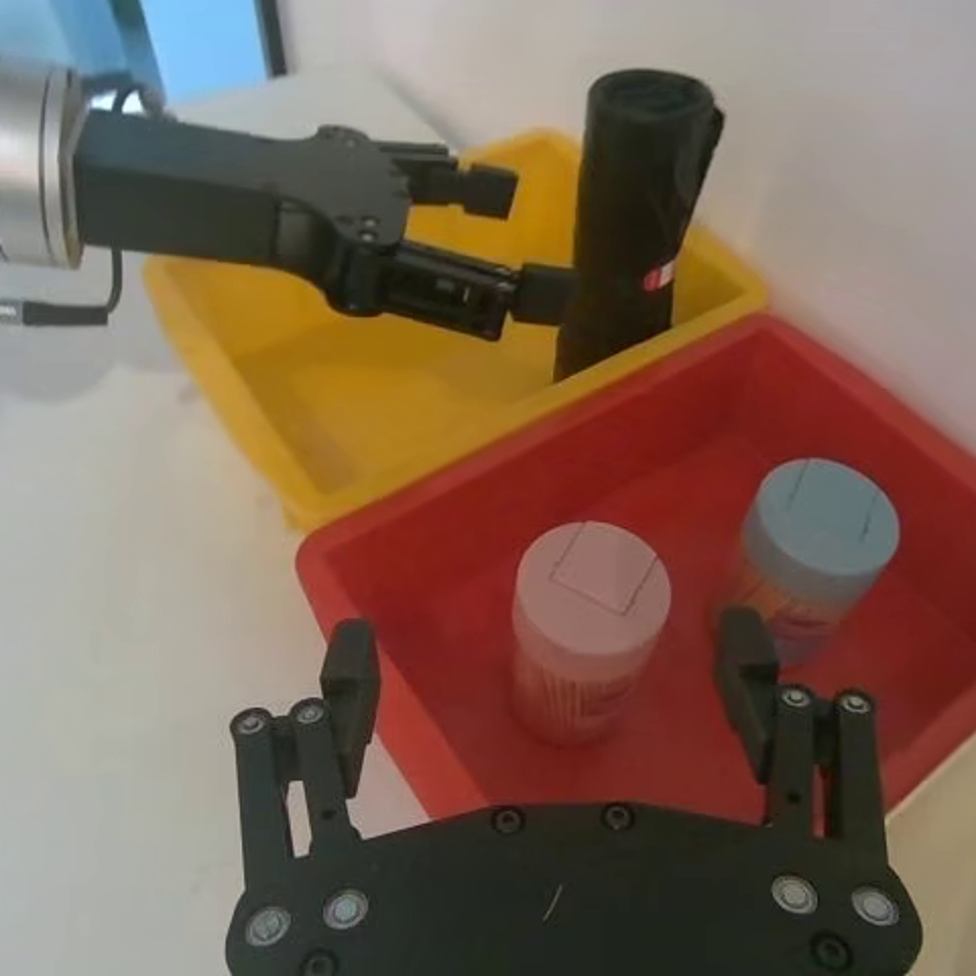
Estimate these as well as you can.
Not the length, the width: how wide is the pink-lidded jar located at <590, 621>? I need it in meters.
0.045 m
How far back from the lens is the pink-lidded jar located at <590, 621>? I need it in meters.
0.246 m
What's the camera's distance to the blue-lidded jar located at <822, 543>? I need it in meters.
0.268 m
